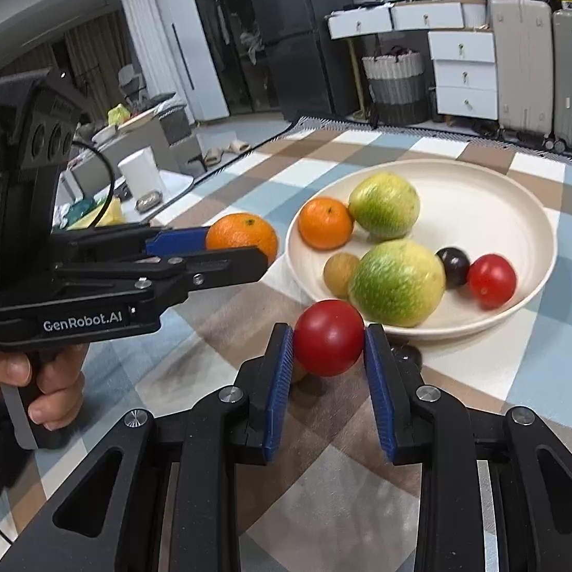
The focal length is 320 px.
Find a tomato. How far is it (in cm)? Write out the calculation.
Location: (328, 336)
Opposite edges: (328, 299), (328, 377)
Size in the image = 377 - 299 = 78 px
Real size: about 3.0 cm
Distance from the camera = focal length * real size / size in the image = 320 * 3.0 / 78 = 12.3 cm
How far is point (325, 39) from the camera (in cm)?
165.9
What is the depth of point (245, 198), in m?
0.363
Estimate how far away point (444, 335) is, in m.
0.149
